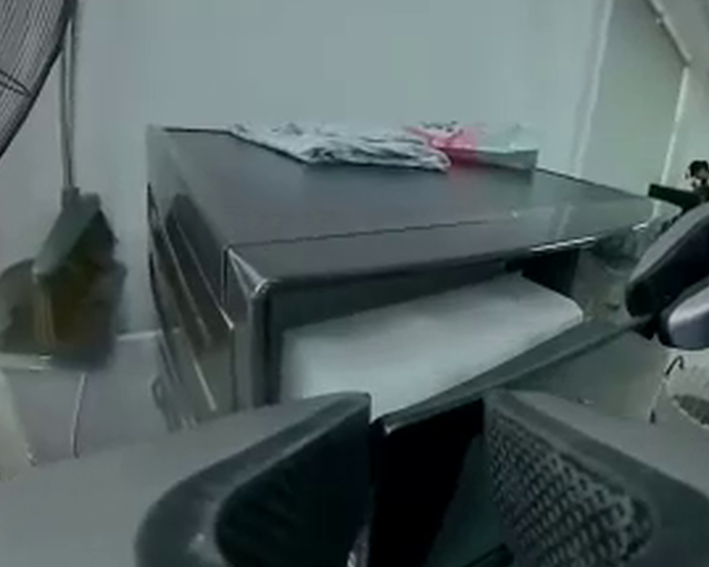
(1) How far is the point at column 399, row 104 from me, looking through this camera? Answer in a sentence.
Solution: The z-distance from the camera to the point at column 399, row 104 is 104.8 cm.
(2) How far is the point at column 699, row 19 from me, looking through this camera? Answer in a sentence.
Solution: The z-distance from the camera to the point at column 699, row 19 is 269.1 cm.
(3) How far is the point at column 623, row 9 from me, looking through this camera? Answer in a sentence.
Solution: The z-distance from the camera to the point at column 623, row 9 is 194.9 cm.
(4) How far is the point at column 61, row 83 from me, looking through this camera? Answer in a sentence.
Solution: The z-distance from the camera to the point at column 61, row 83 is 54.6 cm.
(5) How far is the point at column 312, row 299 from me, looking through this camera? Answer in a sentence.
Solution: The z-distance from the camera to the point at column 312, row 299 is 16.6 cm.
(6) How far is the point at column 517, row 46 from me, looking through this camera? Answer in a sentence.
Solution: The z-distance from the camera to the point at column 517, row 46 is 126.0 cm.
